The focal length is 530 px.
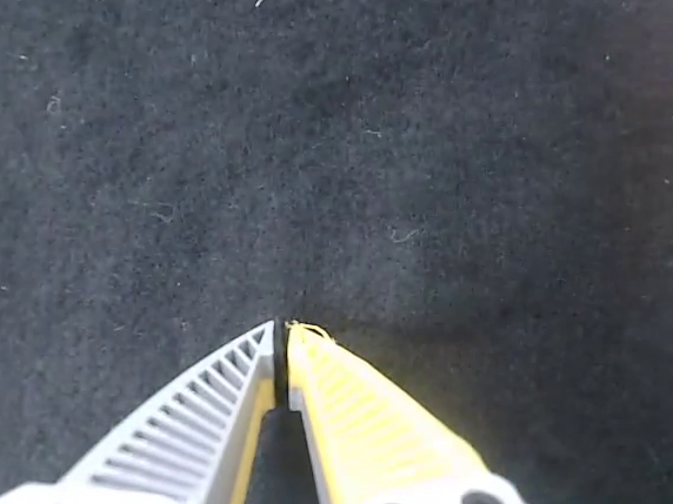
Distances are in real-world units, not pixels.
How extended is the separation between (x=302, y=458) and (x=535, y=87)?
0.379 ft

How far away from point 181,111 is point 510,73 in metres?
0.091

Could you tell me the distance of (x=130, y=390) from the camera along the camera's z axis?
13.9cm

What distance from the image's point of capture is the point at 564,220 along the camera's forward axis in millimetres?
144

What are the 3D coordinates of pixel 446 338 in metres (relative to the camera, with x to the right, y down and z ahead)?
(0.028, 0.022, 0.141)

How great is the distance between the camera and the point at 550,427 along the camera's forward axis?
0.453ft

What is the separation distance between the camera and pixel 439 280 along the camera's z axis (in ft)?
0.467

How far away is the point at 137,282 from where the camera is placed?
0.465ft

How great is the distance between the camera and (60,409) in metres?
0.138

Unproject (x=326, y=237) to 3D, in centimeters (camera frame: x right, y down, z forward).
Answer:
(-0.3, -0.4, 14.3)

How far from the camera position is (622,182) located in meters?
0.146

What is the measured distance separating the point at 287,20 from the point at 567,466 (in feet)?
0.457

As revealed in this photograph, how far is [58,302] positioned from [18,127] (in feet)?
0.169

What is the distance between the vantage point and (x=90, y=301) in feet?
0.464

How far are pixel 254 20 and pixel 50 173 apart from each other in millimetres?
72

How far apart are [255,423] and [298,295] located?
4.2cm

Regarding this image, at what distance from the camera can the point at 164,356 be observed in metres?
0.140

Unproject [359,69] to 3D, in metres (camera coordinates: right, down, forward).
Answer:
(0.006, -0.051, 0.149)
